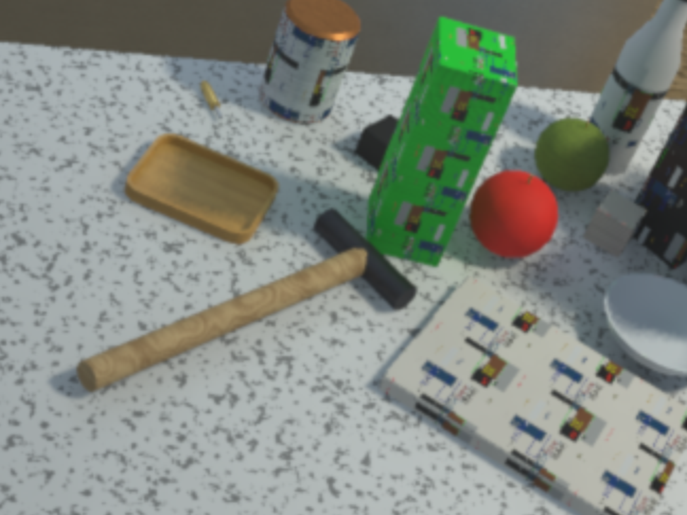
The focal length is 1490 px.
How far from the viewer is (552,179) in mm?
1476

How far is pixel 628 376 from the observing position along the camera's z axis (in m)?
1.304

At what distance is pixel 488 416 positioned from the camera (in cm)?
122.1

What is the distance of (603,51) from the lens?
6.707 ft

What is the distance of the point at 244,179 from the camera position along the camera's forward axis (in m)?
1.373

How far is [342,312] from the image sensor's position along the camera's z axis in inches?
50.61

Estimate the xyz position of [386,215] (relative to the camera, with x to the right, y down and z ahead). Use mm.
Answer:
(38, -38, 1323)

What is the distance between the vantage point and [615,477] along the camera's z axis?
1.209 m

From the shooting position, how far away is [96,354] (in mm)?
1147

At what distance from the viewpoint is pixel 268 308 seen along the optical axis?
1.238 m
